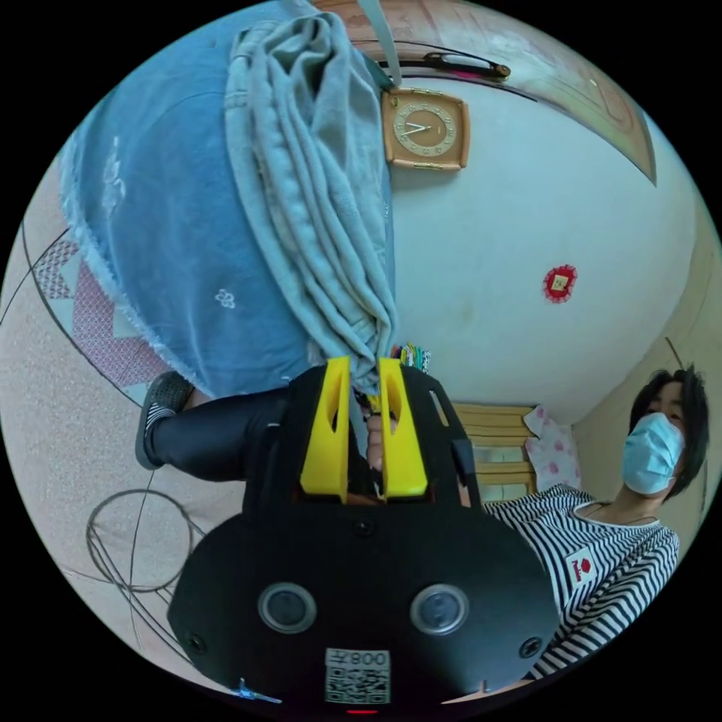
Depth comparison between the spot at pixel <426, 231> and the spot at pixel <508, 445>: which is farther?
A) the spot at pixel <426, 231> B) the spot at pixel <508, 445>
B) the spot at pixel <508, 445>
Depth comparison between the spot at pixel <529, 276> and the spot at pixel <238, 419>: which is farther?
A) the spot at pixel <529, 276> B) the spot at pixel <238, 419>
A) the spot at pixel <529, 276>
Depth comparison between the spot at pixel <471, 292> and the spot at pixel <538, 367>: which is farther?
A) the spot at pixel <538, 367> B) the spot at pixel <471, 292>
A) the spot at pixel <538, 367>
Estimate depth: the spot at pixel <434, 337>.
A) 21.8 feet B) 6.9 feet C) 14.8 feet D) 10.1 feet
B) 6.9 feet
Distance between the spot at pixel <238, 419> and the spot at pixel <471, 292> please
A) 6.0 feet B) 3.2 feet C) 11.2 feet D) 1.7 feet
A) 6.0 feet
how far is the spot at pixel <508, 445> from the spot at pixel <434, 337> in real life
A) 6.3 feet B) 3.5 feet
A) 6.3 feet
